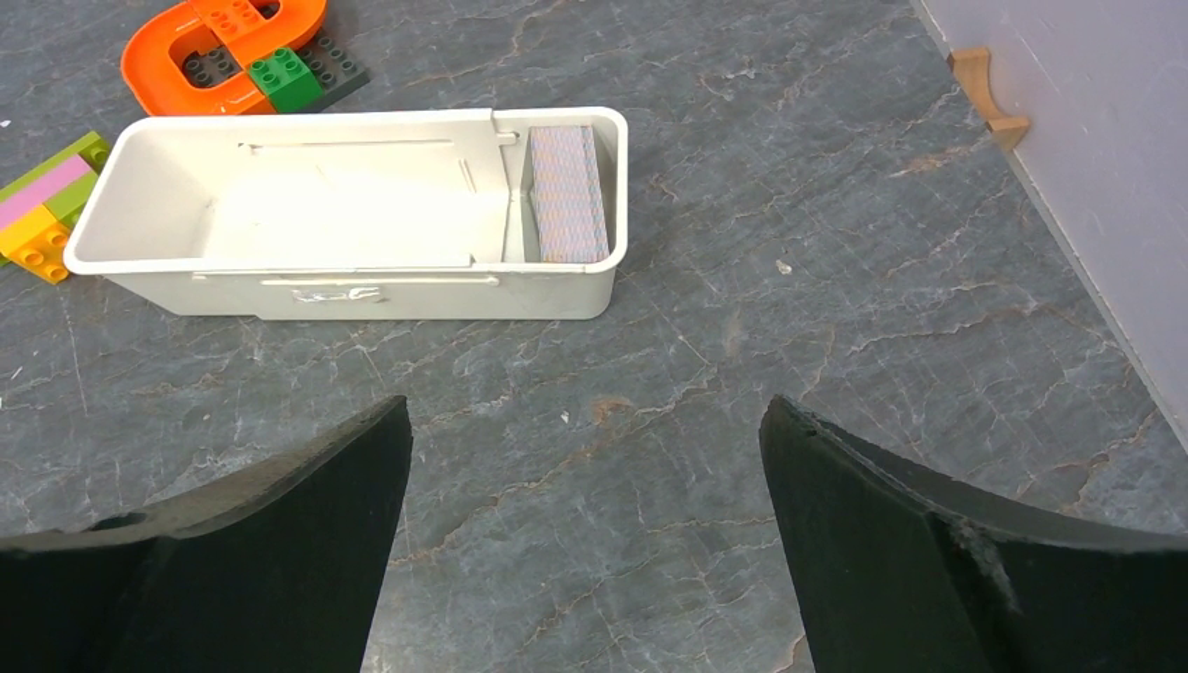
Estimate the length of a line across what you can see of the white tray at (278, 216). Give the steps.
Actual size ≈ 10.7 cm
Edge pixels: (346, 114), (346, 318)
Size in the image = 318 − 114 = 204 px
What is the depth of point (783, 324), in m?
0.316
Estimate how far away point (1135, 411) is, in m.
0.285
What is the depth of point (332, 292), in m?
0.299
